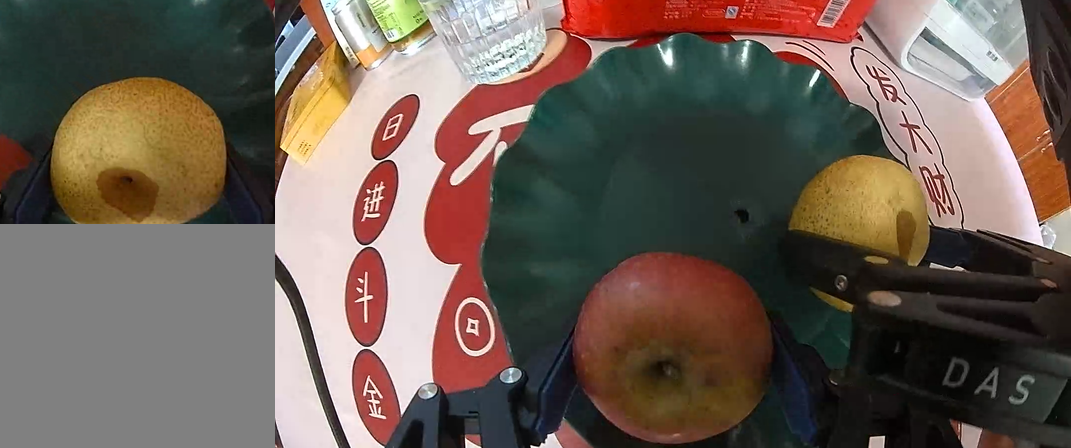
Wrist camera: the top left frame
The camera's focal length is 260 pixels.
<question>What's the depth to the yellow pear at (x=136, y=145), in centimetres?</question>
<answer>7.8</answer>
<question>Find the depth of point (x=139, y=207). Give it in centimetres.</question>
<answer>8.5</answer>
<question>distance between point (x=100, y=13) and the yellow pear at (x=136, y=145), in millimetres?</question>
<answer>106</answer>
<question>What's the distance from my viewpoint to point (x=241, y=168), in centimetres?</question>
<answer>8.8</answer>
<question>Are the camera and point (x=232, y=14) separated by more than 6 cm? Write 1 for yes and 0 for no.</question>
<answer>1</answer>
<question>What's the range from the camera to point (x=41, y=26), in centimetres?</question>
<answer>16.2</answer>
